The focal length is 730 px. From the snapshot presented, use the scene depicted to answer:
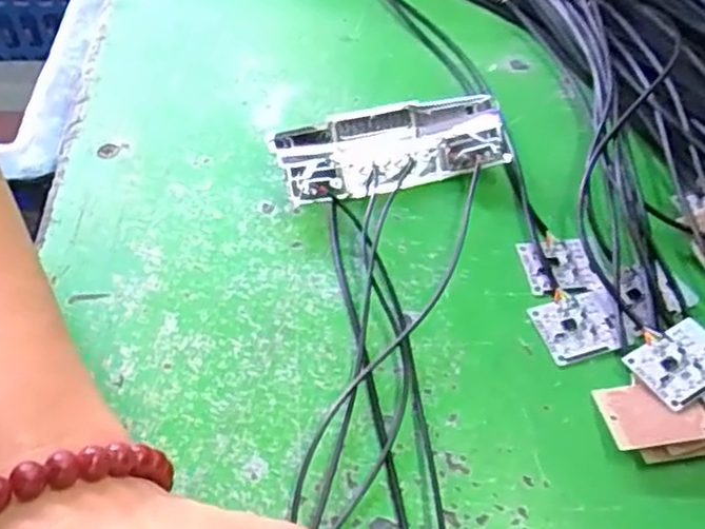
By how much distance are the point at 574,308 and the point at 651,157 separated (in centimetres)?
9.6

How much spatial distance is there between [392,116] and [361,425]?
14.4cm

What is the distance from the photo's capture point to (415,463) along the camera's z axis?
23.3cm

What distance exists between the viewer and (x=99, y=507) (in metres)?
0.168

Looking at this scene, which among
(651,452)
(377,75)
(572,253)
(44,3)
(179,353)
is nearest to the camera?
(651,452)

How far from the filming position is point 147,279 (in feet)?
0.906

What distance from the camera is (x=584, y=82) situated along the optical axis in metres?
0.358

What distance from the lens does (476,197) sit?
0.307 m

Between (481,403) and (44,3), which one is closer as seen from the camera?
(481,403)

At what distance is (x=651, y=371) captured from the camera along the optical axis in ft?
0.821

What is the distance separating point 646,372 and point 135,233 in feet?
0.651

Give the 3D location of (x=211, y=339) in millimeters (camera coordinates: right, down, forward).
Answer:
(-51, 27, 261)

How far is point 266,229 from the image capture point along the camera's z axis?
29.4cm

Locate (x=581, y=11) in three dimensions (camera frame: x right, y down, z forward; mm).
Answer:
(120, -133, 382)

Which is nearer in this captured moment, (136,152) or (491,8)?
(136,152)

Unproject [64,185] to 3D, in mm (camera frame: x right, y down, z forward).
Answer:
(-121, -33, 306)

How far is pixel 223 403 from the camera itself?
246 mm

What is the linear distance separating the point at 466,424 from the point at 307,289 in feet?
0.254

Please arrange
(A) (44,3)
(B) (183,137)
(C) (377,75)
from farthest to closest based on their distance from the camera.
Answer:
(A) (44,3)
(C) (377,75)
(B) (183,137)

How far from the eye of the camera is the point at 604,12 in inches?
14.94

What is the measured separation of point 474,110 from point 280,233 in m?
0.101

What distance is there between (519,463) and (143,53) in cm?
26.8
